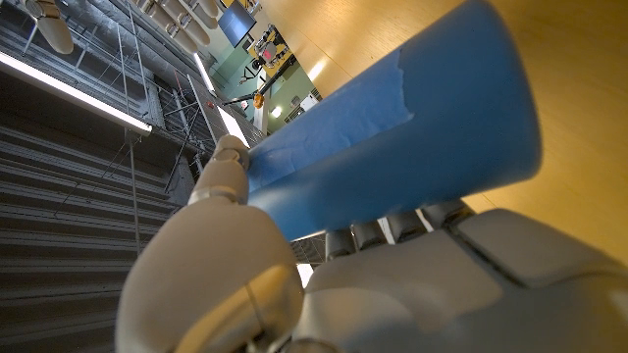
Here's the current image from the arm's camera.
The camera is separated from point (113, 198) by 3.38 m.
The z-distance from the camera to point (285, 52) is 4.22 m.
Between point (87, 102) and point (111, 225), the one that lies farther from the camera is point (111, 225).
